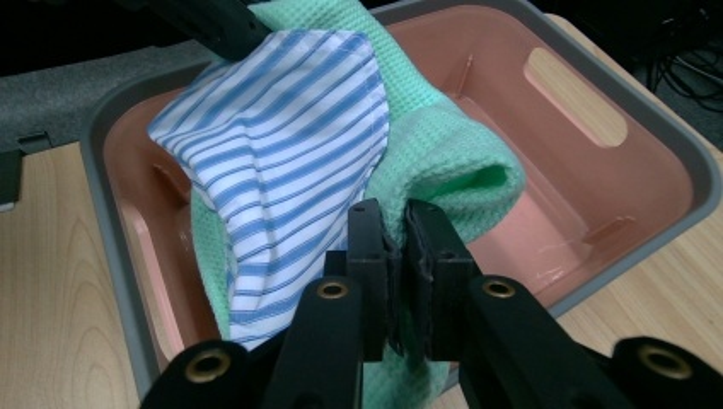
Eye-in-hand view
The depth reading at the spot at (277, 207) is 13.0 cm.
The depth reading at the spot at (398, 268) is 8.8 cm.
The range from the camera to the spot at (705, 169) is 17.9 cm.
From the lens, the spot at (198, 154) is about 13.9 cm away.
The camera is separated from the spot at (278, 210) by 13.0 cm.
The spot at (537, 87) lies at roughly 25.2 cm from the camera.
